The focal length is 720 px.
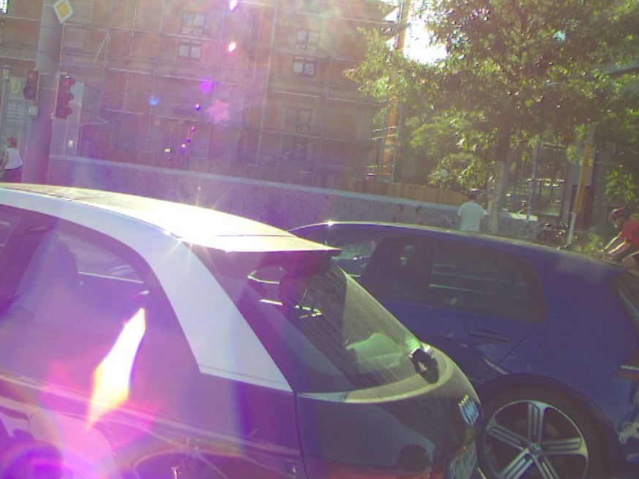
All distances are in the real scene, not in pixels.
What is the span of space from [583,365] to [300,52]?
112 feet

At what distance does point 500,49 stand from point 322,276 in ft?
25.0

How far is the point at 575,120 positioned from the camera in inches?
381

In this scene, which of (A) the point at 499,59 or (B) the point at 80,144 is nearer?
(A) the point at 499,59

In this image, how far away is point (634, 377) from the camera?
431 centimetres

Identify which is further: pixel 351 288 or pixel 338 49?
pixel 338 49

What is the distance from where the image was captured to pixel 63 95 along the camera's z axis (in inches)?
496

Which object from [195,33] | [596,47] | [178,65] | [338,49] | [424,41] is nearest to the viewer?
[596,47]

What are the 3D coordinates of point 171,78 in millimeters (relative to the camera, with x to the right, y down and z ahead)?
(-7406, -7788, 35116)

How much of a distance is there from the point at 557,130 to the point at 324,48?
2965 cm

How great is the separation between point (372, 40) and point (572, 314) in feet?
21.7

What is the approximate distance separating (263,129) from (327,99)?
3570 millimetres

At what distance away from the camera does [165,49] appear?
3596 cm

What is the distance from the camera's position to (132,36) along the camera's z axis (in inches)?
1429

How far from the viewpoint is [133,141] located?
3591 cm

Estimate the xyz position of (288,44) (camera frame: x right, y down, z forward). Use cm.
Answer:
(-168, -988, 3777)

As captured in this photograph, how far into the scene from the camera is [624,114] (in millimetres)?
9327

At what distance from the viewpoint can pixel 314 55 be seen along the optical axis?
37.1 meters

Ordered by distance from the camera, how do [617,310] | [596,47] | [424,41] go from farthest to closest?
1. [424,41]
2. [596,47]
3. [617,310]

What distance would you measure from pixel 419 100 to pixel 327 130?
92.1 ft

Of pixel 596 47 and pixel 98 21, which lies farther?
pixel 98 21

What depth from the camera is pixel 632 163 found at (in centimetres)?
2753

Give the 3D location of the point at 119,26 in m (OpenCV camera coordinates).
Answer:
(-9.88, -10.22, 34.24)
